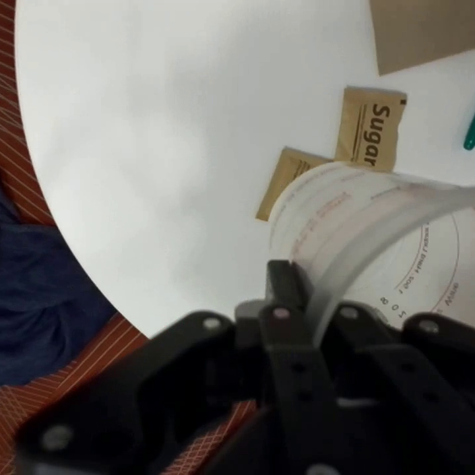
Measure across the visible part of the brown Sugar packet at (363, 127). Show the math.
Actual size ≈ 4.4 cm
Opposite edges: (341, 124), (397, 132)
Apparent size = √((397 − 341)² + (132 − 124)²) = 57 px
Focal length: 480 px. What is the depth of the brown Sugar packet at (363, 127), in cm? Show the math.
Distance = focal length × actual size ÷ apparent size = 480 × 4.4 ÷ 57 = 37.1 cm
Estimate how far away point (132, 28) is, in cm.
35.6
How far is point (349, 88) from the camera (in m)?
0.362
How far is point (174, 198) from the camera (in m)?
0.407
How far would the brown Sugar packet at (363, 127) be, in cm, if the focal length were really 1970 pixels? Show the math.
Distance = focal length × actual size ÷ apparent size = 1970 × 4.4 ÷ 57 = 152.1 cm
